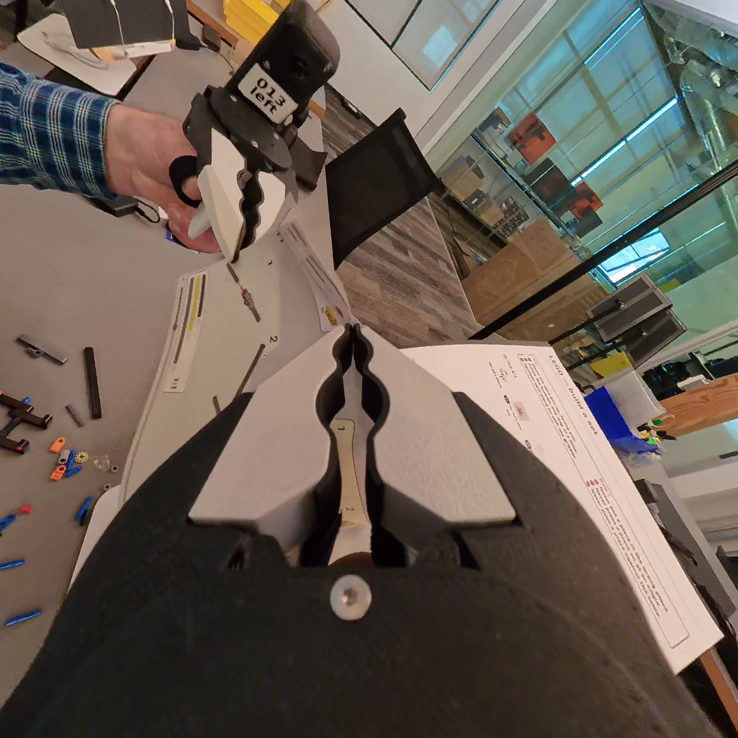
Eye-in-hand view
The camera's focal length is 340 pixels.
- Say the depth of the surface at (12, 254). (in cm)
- 44.1cm.
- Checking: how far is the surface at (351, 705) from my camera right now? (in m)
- 0.041m.
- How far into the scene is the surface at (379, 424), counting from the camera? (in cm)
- 9.0cm.
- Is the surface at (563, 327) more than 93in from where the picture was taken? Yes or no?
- Yes.
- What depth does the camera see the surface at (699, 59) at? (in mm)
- 3629mm.
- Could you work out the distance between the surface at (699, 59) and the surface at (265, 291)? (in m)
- 5.824m.
